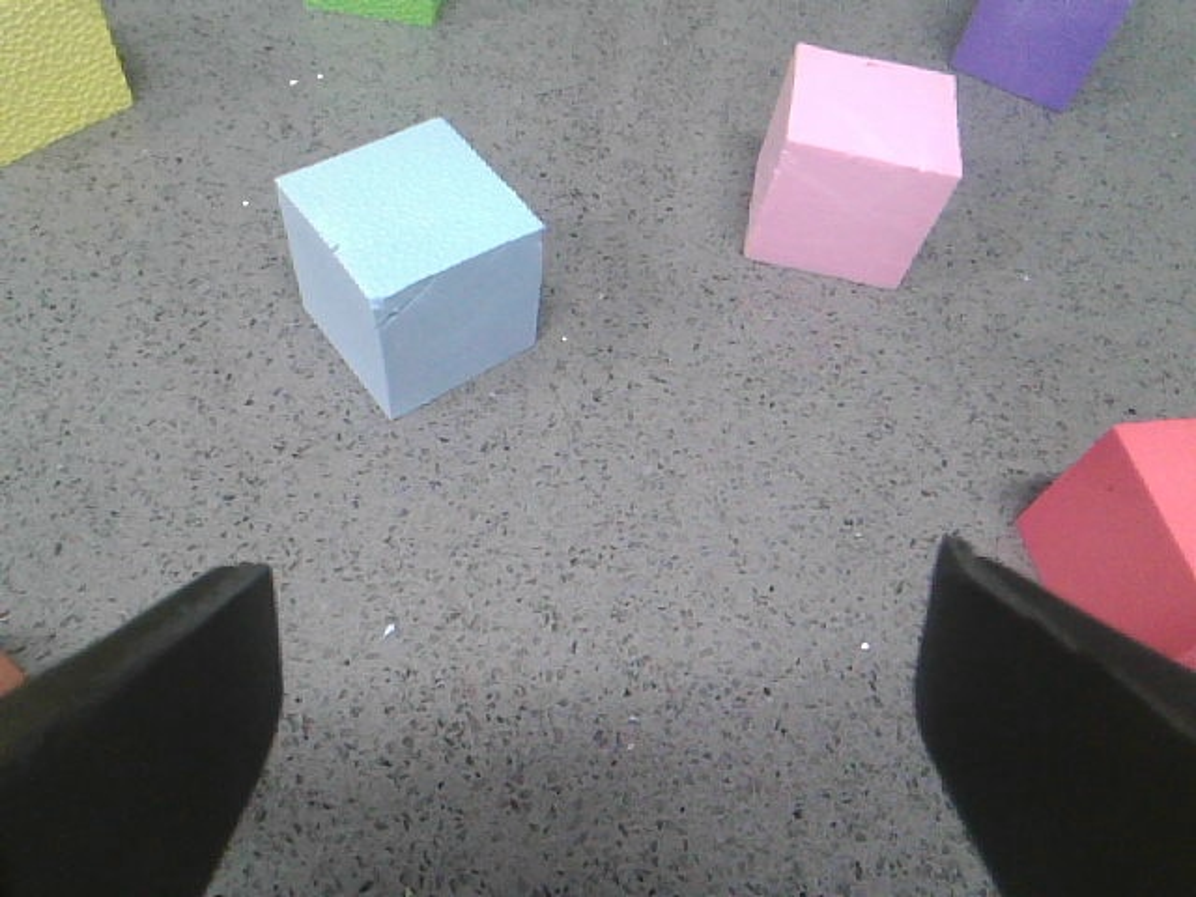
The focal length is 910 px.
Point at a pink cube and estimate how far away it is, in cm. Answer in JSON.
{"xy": [858, 167], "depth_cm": 32.3}
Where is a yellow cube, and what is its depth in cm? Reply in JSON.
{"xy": [55, 77], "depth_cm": 34.5}
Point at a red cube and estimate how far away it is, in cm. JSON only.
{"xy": [1122, 533], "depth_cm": 26.3}
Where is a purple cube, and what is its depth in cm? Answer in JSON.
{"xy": [1038, 42], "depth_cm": 43.1}
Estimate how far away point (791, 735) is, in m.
0.262
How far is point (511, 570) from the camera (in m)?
0.280
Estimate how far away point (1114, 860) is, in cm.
7.0
